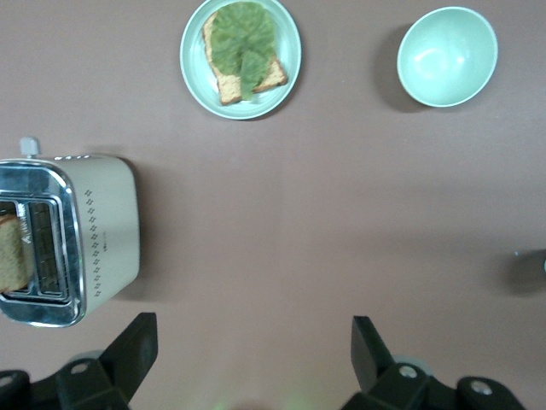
[request] Tell me whether the toaster sits left of the fingers. Return JSON.
[reply] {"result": true}
[request] please estimate depth for the toaster
(Unit: centimetres) A rough figure will do. Return JSON.
[reply] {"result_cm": 46}
